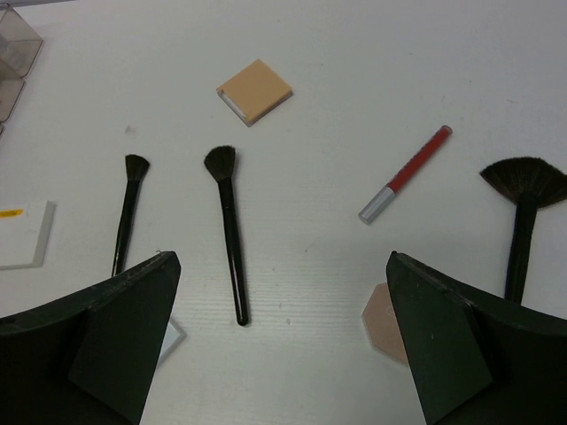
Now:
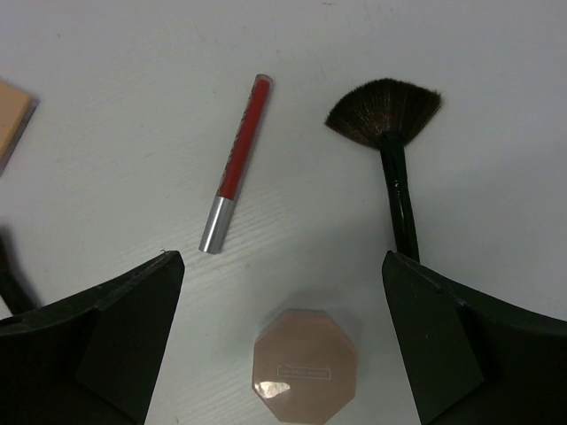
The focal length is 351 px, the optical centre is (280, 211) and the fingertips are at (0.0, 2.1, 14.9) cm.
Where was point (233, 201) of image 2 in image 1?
[395, 194]
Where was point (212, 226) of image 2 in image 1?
[374, 204]
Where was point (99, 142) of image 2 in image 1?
[319, 129]
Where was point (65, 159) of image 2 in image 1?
[292, 131]
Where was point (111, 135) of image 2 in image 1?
[328, 127]
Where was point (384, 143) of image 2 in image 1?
[522, 201]
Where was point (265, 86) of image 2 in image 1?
[446, 134]
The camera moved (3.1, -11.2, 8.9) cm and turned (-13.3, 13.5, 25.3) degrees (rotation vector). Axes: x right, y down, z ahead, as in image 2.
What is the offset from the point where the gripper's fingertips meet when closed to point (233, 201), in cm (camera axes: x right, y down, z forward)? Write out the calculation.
Same point in image 1: (395, 194)
Lens distortion: small
Without the rotation = (395, 194) rotated by (13.3, -13.5, -25.3) degrees = (278, 84)
Disparity in y = 84 - 201 = -117 px
Pixels from centre = 84 - 211 = -127 px
Depth = (focal length · move down - pixels from centre · move ahead) / disparity = (351 · (-11.2) - (-127) · 8.9) / (-117) = (-3931.2 - (-1130.3)) / (-117) = -2800.9 / (-117) = 23.9 cm
Right of the camera = (x - centre x) · depth / focal length = (233 - 280) · 23.9 / 351 = -3.2 cm
Down from the camera = (y - centre y) · depth / focal length = (201 - 211) · 23.9 / 351 = -0.7 cm
From the fingertips = (right, down, depth) - fingertips = (-3.2, -0.7, 23.9) - (0.0, 2.1, 14.9) = (-3.2, -2.8, 9.0) cm
Would the fingertips close on that exact spot? no
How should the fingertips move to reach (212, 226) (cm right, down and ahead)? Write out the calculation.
Same point in image 1: (374, 204)
Lens distortion: small
Without the rotation = (374, 204) rotated by (13.3, -13.5, -25.3) degrees = (263, 102)
Disparity in y = 102 - 226 = -124 px
Pixels from centre = 102 - 211 = -109 px
Depth = (focal length · move down - pixels from centre · move ahead) / disparity = (351 · (-11.2) - (-109) · 8.9) / (-124) = (-3931.2 - (-970.1)) / (-124) = -2961.1 / (-124) = 23.9 cm
Right of the camera = (x - centre x) · depth / focal length = (212 - 280) · 23.9 / 351 = -4.6 cm
Down from the camera = (y - centre y) · depth / focal length = (226 - 211) · 23.9 / 351 = 1.0 cm
From the fingertips = (right, down, depth) - fingertips = (-4.6, 1.0, 23.9) - (0.0, 2.1, 14.9) = (-4.6, -1.1, 9.0) cm
Would the fingertips close on that exact spot? no
